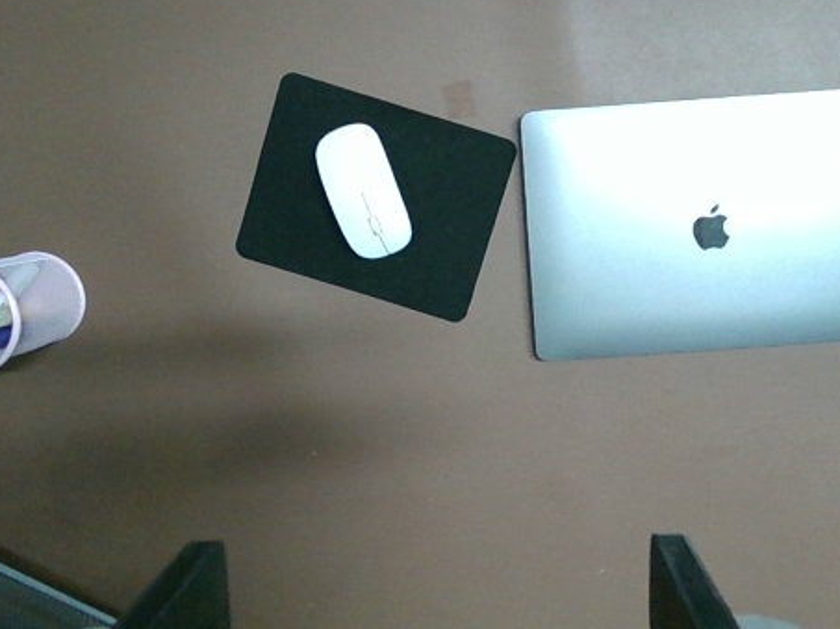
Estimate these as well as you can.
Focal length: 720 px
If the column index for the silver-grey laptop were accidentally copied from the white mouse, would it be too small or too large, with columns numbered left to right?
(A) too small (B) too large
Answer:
A
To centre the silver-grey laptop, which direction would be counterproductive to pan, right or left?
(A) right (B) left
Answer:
B
